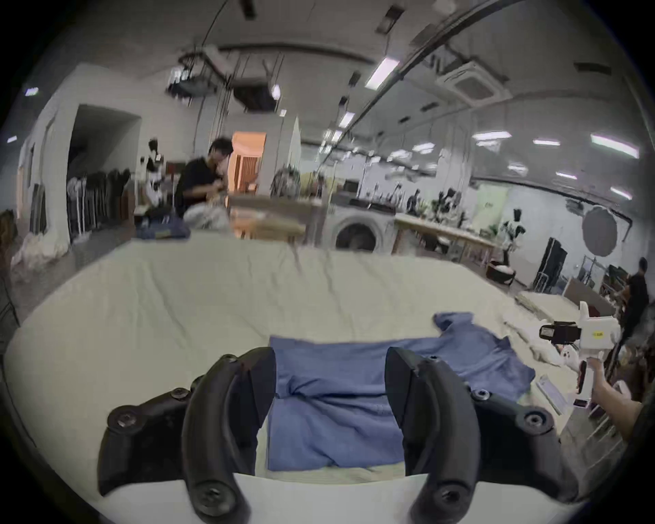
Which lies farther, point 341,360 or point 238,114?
point 238,114

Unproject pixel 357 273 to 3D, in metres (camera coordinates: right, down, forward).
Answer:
(0.118, 0.043, 0.770)

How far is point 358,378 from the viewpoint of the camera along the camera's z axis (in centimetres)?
31.7

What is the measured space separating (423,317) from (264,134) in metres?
6.634

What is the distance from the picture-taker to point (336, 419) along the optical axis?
0.237 m

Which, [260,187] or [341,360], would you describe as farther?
[260,187]

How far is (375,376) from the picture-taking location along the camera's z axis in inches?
12.86

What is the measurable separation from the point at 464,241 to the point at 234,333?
217.4cm

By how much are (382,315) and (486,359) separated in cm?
34.2

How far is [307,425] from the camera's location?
0.722 feet

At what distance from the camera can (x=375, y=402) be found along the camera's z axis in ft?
0.906

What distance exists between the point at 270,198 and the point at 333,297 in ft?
3.903

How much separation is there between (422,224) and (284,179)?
1.288 meters

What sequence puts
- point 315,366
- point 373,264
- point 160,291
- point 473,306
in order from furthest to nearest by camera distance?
1. point 373,264
2. point 473,306
3. point 160,291
4. point 315,366

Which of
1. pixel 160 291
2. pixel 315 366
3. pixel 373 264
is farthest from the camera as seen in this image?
pixel 373 264

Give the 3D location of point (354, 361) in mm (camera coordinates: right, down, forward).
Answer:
(54, 199, 356)

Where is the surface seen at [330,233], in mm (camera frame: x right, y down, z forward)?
(23, -235, 1551)

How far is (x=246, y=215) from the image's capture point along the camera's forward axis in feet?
5.132

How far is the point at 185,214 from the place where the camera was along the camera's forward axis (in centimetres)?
134.1

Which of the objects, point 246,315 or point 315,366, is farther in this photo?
point 246,315

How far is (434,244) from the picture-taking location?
4068 millimetres

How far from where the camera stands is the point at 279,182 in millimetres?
1563

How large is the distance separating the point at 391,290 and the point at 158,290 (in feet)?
2.457
